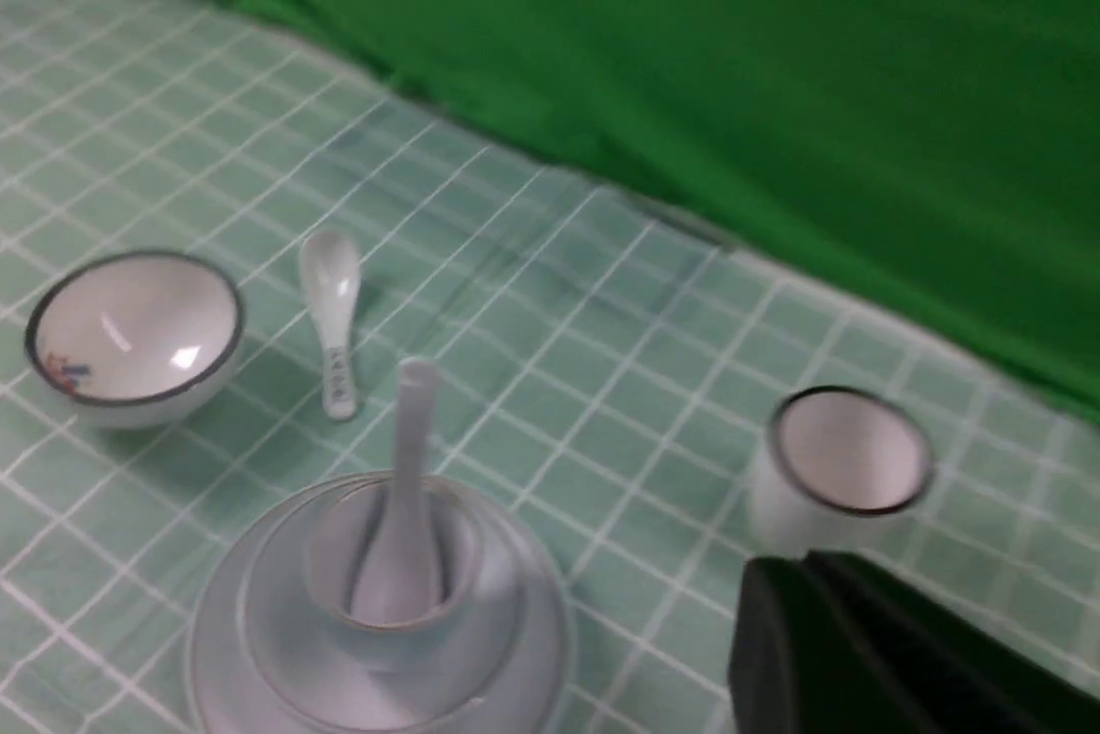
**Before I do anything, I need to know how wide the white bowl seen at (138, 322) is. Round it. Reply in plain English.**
Probably around 0.11 meters.

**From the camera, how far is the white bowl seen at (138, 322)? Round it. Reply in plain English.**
The camera is 0.53 meters from the white bowl seen at (138, 322).

